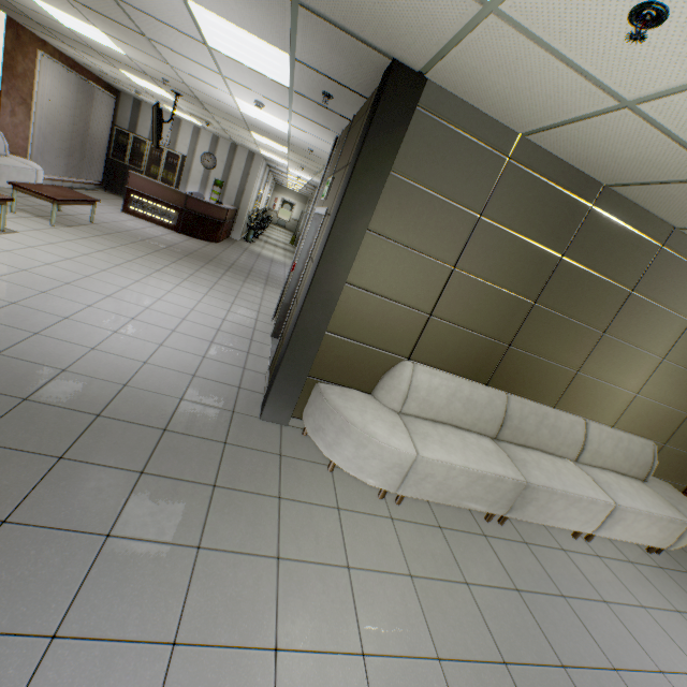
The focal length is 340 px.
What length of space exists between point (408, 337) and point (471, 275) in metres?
0.85

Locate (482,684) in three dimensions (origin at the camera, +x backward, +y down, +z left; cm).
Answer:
(-201, 199, -81)

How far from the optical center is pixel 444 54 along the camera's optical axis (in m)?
2.27

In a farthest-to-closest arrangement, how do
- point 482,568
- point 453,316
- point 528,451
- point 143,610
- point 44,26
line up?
point 44,26, point 528,451, point 453,316, point 482,568, point 143,610

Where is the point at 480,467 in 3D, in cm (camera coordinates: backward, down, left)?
(-312, 113, -124)

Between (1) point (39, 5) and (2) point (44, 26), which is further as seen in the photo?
(2) point (44, 26)

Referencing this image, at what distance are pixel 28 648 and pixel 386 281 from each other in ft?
10.1

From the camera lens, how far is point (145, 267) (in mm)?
6438

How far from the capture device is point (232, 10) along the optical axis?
2.86m

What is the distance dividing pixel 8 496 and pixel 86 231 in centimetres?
694

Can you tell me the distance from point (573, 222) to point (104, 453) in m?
4.42

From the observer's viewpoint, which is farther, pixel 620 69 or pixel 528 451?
pixel 528 451

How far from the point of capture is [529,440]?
3877 millimetres

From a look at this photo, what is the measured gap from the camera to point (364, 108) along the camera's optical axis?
3504 mm

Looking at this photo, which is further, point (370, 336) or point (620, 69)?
point (370, 336)

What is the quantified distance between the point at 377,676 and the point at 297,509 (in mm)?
1097

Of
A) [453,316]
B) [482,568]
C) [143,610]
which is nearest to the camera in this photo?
[143,610]

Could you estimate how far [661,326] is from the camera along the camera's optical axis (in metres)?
3.90

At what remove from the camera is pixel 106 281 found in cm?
517

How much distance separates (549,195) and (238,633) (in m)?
3.98

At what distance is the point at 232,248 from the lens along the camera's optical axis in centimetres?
1183

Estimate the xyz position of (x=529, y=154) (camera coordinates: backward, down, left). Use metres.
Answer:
(-2.98, -1.64, -1.61)

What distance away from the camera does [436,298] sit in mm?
3350
